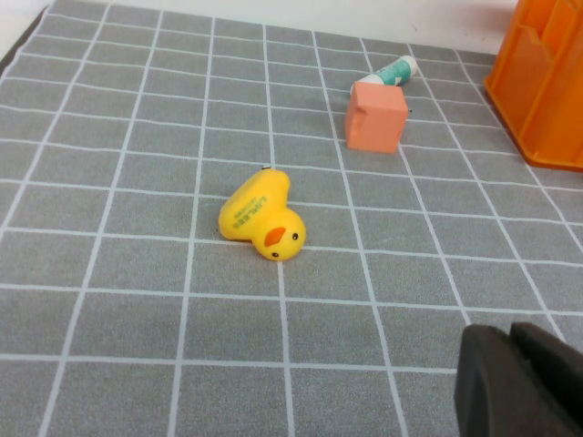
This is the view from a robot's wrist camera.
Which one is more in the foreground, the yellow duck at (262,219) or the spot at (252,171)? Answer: the yellow duck at (262,219)
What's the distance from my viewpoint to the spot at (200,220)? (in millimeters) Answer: about 327 millimeters
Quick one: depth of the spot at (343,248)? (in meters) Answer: about 0.324 meters
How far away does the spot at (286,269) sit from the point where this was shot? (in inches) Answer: about 12.0 inches
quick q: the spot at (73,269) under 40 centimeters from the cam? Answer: yes
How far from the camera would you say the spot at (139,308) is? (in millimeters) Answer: about 272 millimeters
